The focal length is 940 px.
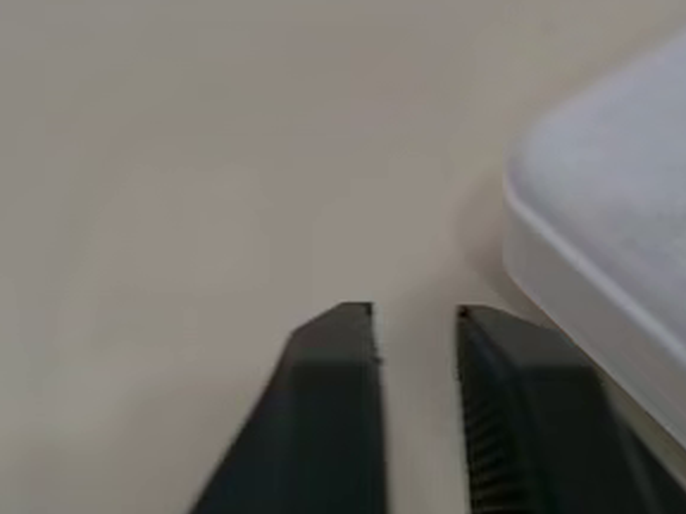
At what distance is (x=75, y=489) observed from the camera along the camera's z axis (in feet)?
0.49

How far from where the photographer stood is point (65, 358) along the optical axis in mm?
166

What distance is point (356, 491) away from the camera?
67mm

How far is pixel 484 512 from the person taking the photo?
8.0 centimetres

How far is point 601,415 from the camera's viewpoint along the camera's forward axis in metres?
0.07

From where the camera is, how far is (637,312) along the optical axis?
0.407 ft

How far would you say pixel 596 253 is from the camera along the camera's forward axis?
128 mm

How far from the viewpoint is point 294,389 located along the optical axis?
0.250 ft
